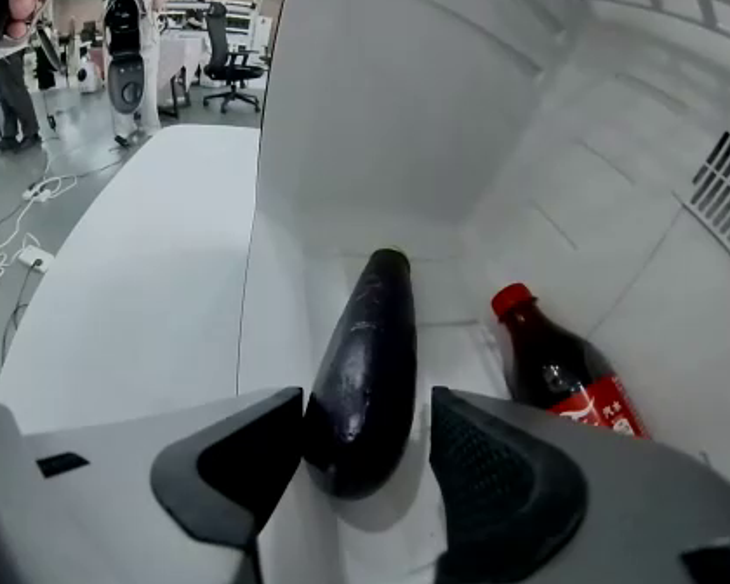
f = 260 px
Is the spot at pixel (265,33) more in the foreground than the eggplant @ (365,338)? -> No
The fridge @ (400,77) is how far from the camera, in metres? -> 0.136 metres
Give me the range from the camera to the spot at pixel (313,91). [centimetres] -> 13.7 centimetres
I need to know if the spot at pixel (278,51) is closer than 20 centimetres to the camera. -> Yes
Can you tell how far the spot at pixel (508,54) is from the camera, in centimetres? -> 12.5 centimetres
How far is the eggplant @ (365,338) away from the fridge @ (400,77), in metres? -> 0.162 metres
